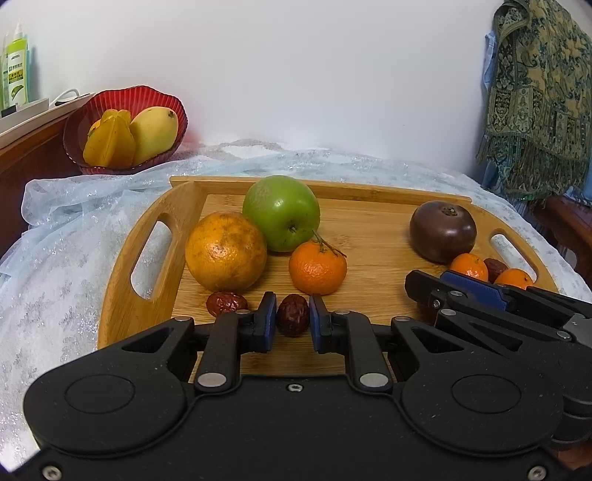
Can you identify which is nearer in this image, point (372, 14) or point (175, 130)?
point (175, 130)

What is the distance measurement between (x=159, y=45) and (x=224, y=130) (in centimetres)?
24.3

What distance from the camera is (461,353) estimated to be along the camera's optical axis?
0.064m

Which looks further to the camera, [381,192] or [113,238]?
[381,192]

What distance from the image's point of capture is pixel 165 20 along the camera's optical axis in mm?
383

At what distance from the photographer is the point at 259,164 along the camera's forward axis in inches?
15.83

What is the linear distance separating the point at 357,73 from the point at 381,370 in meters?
0.592

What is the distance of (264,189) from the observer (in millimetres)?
200

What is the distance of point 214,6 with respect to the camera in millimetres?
387

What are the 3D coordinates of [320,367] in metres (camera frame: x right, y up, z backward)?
(0.015, -0.079, -0.147)

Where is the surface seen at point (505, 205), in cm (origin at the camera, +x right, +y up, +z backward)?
(44.3, 5.9, -45.3)

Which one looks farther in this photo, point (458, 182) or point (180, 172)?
point (458, 182)

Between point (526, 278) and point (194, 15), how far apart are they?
65.1 centimetres

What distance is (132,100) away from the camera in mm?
410

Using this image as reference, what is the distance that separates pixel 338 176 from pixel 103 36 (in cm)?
58.2

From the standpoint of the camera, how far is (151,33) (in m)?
0.392

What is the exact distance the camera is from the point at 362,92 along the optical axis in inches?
20.99
